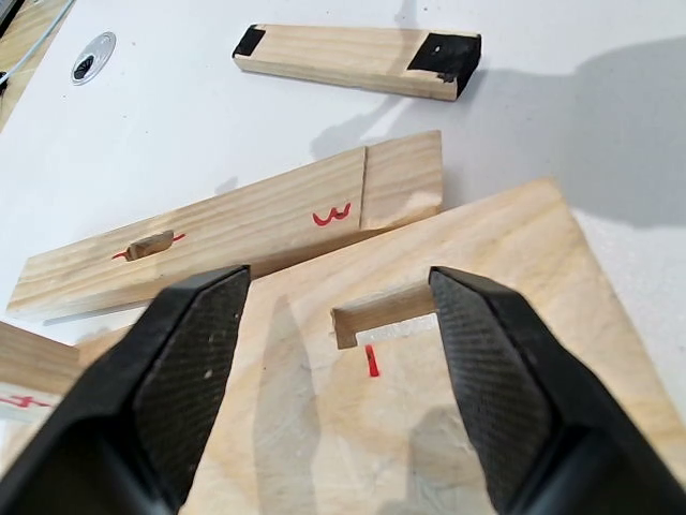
Q: I'm trying to figure out how much farther back pixel (32, 19) is than pixel (432, 427). Any idea? Answer in a sentence.
A: Seen from the camera, pixel (32, 19) lies further off than pixel (432, 427) by about 14.2 inches.
Q: I'd like to know which is nearer the camera: the marked leg located at (232, 232) or pixel (60, 83). Answer in a sentence.
A: Of the marked leg located at (232, 232) and pixel (60, 83), the lower depth value goes to the marked leg located at (232, 232).
Q: Work out how far pixel (651, 302) is from the camera's viewpoint. Tell me briefly.
A: Along the camera's viewing axis, pixel (651, 302) is 3.8 inches out.
Q: Find the distance between pixel (387, 94) and the marked leg located at (232, 232). Answer in a sentence.
A: The marked leg located at (232, 232) lies at a distance from pixel (387, 94) of about 3.9 inches.
Q: Estimate the camera's range to pixel (255, 442). Tell me briefly.
A: Along the camera's viewing axis, pixel (255, 442) is 4.4 inches out.
Q: dist pixel (32, 19) to pixel (60, 83)? Tell me briefly.
A: The straight-line distance between pixel (32, 19) and pixel (60, 83) is 12.3 inches.
Q: Along the viewing direction, how far away is pixel (387, 94)? Tell me briefly.
A: The depth of pixel (387, 94) is 6.3 inches.
Q: What distance separates pixel (325, 327) from the camera? Answer in a sentence.
A: Relative to the camera, pixel (325, 327) sits at a depth of 4.6 inches.
